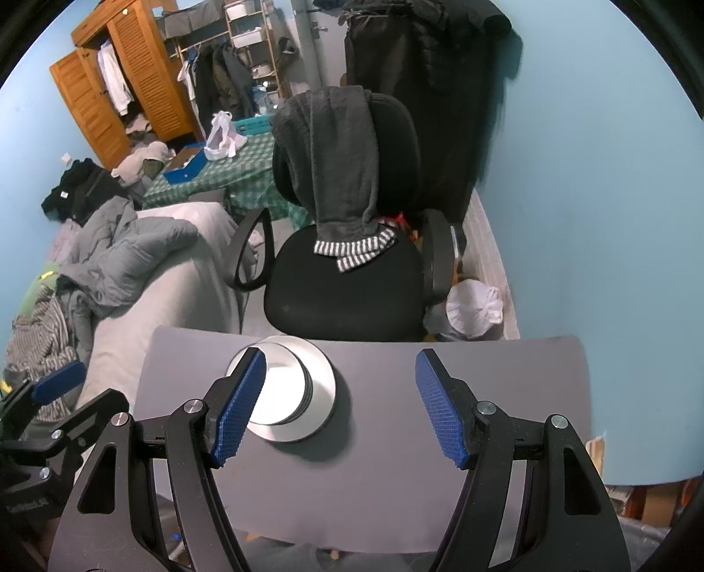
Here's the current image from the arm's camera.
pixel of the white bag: (475, 308)
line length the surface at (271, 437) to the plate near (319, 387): 11 centimetres
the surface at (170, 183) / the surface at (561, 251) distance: 194 centimetres
